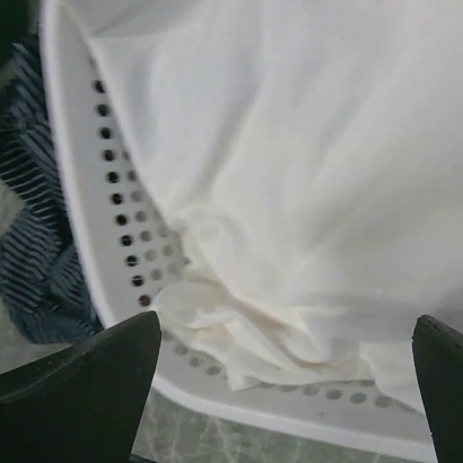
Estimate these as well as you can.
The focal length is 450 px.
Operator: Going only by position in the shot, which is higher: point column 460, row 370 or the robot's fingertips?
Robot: In the shot, the robot's fingertips appear higher than point column 460, row 370.
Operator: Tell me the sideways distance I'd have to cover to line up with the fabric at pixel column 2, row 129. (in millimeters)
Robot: Estimate: 213 millimeters to the left.
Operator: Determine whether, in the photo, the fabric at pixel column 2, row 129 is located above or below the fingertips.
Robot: In the photo, the fabric at pixel column 2, row 129 is above the fingertips.
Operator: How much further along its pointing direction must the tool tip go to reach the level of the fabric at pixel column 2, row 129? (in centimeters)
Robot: Around 20 centimeters to go.
